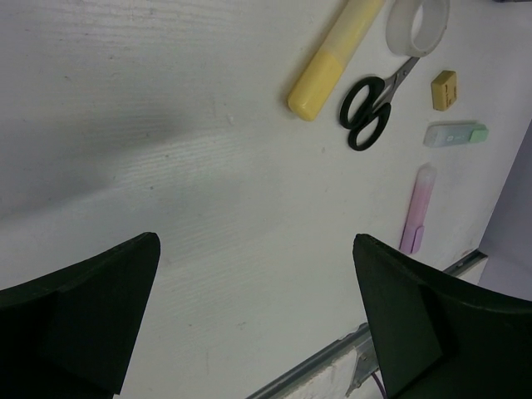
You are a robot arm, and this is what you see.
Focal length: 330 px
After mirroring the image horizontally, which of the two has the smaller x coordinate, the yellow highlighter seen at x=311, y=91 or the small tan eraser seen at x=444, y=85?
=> the small tan eraser
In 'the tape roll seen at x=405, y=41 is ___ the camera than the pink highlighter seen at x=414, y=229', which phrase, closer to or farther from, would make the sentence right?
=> closer to
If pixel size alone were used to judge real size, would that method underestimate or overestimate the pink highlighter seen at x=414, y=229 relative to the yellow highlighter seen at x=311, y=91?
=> underestimate
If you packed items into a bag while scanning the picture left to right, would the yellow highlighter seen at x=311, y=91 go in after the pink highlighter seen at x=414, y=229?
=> no
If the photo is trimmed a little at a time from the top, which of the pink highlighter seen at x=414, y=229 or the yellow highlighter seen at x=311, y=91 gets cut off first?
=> the yellow highlighter
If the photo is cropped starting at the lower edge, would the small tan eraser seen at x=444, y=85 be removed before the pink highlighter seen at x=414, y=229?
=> no
